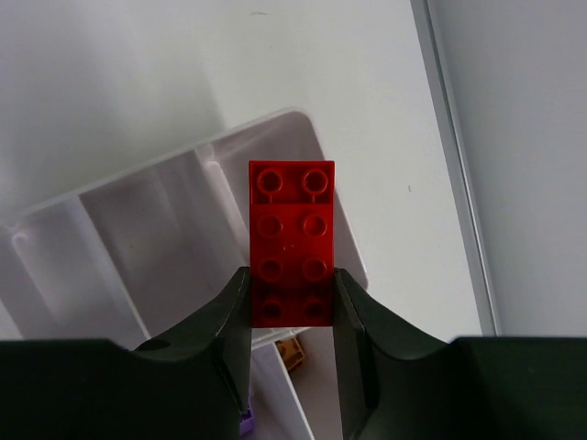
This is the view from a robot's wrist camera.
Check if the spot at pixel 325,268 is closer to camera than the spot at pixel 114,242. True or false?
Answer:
true
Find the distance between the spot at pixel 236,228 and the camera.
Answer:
279 mm
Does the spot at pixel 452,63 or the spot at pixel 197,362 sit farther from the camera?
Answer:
the spot at pixel 452,63
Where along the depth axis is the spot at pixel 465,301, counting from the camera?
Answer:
415 mm
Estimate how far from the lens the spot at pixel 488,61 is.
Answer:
389 mm
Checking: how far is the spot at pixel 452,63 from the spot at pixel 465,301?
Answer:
277 mm
